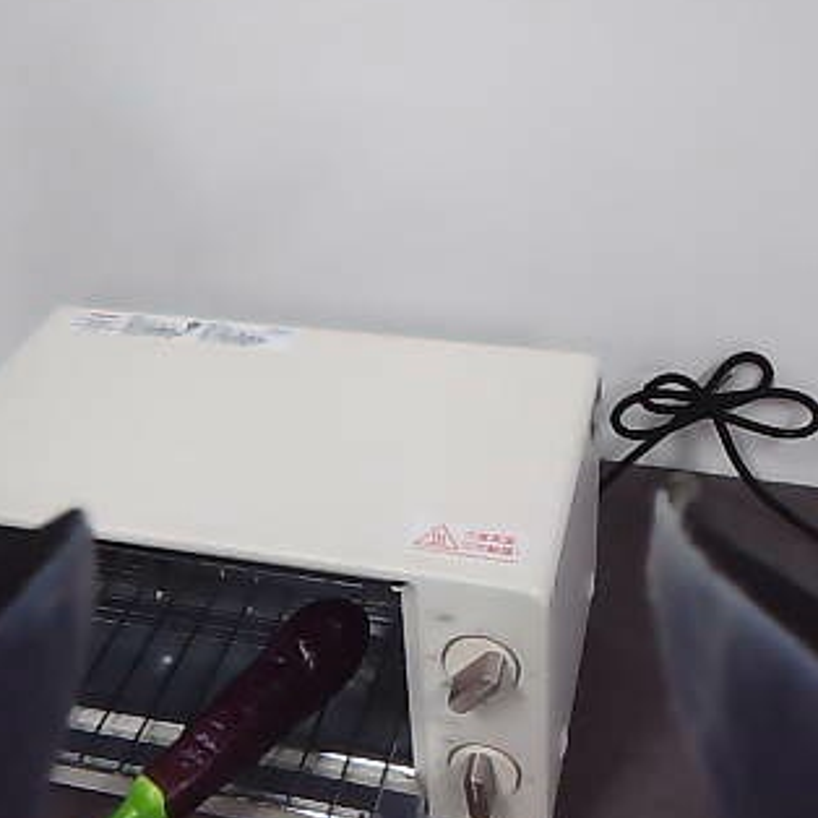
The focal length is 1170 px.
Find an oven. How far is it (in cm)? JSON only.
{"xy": [272, 449], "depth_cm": 63.3}
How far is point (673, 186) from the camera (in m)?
0.818
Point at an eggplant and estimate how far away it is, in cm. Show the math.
Position in the image: (235, 712)
Endpoints: (213, 699), (268, 751)
Span in pixels = √((268 − 213)² + (751 − 699)²) = 76 px
Real span ≈ 3.8 cm
Depth = focal length × real span ÷ span in pixels = 1170 × 3.8 ÷ 76 = 58.5 cm
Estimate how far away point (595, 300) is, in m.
0.878
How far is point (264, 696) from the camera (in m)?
0.597
